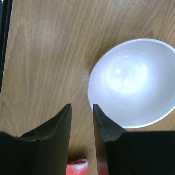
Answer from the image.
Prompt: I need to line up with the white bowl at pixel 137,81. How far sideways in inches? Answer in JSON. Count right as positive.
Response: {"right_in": 3}

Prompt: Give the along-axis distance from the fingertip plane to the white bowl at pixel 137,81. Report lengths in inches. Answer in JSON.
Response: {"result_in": 3}

